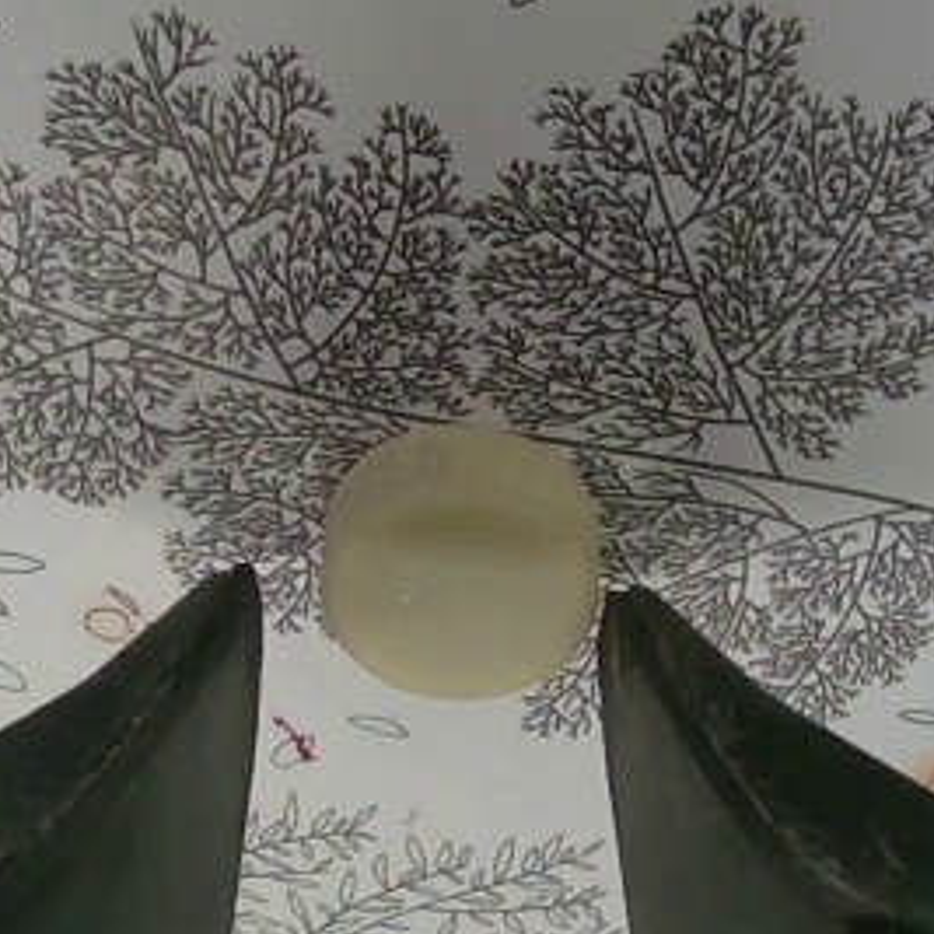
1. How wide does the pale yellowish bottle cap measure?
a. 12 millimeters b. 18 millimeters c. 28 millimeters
c
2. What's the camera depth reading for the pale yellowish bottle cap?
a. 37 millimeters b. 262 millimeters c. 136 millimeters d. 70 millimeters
c
